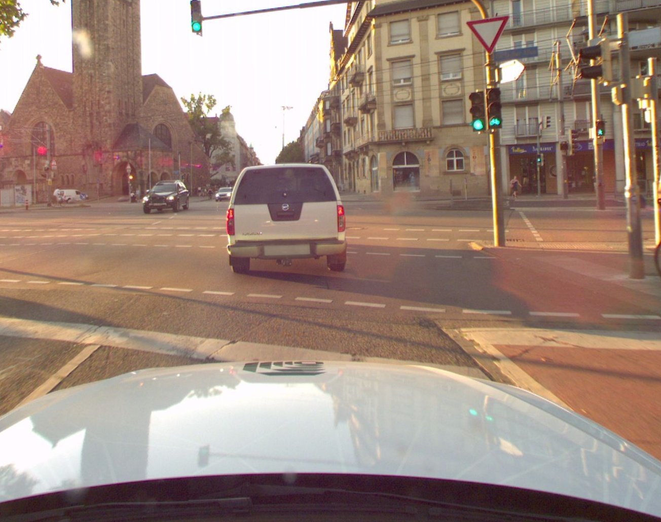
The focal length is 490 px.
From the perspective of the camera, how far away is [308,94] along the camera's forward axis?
28789 millimetres

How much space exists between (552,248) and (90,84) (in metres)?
69.7

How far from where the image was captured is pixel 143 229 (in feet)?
52.5

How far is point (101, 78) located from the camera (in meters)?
62.2

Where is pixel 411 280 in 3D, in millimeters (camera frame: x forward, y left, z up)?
(7224, -1103, -234)

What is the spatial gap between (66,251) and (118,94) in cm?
6230

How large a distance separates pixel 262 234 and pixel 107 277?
2.79m

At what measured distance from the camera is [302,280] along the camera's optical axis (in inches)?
283

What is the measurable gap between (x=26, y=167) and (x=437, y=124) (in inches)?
2244

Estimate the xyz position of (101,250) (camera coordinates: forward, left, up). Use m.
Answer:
(11.10, 5.38, 0.23)

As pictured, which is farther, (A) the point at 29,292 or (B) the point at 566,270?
(B) the point at 566,270

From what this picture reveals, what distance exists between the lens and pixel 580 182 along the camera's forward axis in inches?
1632

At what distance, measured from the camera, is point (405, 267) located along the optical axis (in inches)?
324

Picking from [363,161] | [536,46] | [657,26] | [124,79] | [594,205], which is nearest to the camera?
[657,26]

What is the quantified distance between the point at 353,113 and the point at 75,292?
1878 inches

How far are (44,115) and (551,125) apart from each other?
66210 mm

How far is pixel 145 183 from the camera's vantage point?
206 feet

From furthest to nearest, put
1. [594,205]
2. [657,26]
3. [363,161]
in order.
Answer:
[363,161], [594,205], [657,26]

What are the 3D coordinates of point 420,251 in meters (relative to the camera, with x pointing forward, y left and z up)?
(10.13, -1.74, 0.24)

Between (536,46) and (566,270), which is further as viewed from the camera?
(536,46)

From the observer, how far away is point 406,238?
12007 mm

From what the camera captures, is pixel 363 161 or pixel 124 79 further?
pixel 124 79

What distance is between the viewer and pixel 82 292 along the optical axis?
22.0 feet
